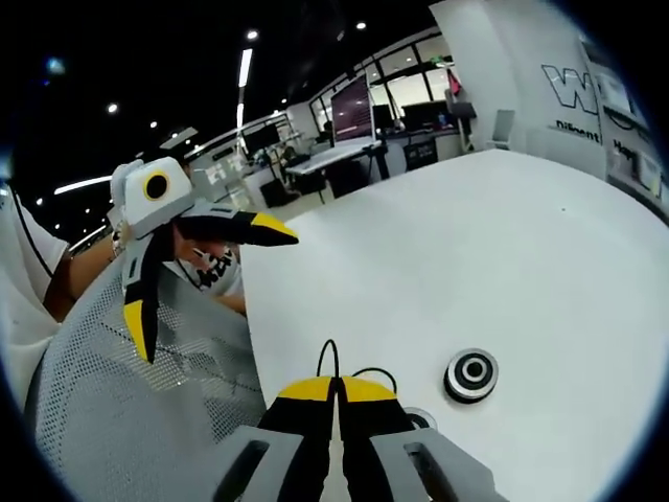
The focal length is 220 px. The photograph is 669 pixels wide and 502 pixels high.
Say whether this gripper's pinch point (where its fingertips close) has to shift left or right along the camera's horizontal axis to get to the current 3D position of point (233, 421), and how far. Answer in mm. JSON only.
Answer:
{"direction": "left", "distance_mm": 103}

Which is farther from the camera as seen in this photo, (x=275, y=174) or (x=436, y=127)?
(x=275, y=174)

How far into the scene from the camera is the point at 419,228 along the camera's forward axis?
0.341 metres

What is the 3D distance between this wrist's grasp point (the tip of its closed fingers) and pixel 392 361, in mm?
71

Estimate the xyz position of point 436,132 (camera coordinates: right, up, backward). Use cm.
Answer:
(95.0, 128.1, -167.6)

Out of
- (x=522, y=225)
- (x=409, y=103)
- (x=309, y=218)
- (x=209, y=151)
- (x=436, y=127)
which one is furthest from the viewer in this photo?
(x=209, y=151)

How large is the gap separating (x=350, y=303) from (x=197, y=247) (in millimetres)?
193

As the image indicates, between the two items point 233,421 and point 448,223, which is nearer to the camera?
point 233,421

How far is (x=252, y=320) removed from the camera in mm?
271

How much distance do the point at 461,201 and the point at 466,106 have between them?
81.45 inches

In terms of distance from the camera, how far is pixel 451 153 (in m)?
1.816

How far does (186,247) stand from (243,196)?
14.584 feet

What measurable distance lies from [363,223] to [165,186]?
1.099 ft

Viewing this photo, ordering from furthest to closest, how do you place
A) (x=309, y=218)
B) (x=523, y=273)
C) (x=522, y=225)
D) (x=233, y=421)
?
(x=309, y=218)
(x=522, y=225)
(x=523, y=273)
(x=233, y=421)

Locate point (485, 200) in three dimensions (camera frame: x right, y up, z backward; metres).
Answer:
(0.303, 0.135, -0.363)

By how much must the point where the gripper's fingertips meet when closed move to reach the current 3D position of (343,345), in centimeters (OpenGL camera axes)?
(0.2, -1.6, -8.0)

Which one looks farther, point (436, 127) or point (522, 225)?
point (436, 127)

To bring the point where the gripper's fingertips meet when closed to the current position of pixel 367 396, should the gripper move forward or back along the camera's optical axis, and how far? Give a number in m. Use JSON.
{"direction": "back", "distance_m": 0.045}

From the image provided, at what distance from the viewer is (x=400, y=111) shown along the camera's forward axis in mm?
2763

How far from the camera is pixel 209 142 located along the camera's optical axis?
12.181ft

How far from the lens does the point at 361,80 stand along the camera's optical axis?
474mm

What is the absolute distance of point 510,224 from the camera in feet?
0.909

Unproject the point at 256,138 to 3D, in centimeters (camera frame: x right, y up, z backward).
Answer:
(-115.4, 182.9, -263.7)

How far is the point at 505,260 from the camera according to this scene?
22.3 centimetres

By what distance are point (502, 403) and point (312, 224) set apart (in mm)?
460

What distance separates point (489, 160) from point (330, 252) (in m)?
0.724

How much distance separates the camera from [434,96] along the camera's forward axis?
7.047 ft
